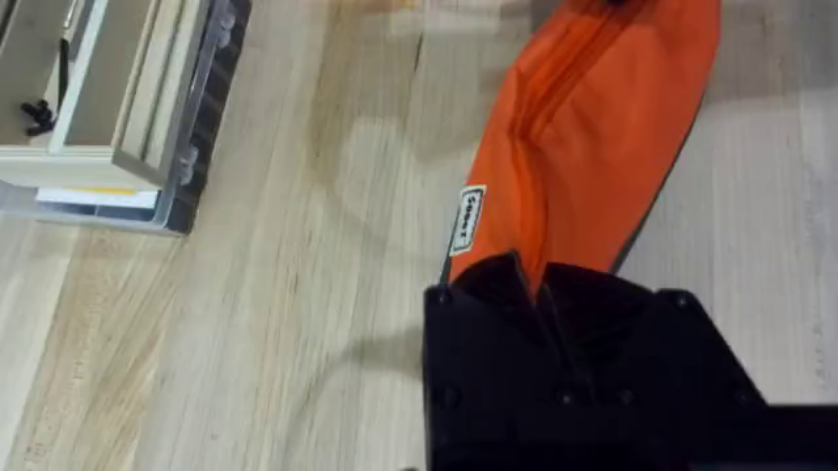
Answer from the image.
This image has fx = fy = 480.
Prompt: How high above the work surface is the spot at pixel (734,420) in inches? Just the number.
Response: 7.4

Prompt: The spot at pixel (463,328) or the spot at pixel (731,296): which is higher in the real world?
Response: spot at pixel (463,328)

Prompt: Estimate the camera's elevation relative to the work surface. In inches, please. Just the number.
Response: 11.0

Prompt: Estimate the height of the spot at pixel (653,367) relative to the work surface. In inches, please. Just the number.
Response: 7.1

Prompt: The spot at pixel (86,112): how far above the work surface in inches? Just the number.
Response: 2.9

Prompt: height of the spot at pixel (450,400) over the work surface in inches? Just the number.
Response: 7.6

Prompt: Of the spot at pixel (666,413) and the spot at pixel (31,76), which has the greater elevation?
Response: spot at pixel (666,413)

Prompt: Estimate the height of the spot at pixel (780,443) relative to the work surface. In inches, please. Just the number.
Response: 7.6

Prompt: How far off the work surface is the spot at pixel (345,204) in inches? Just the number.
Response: 0.0

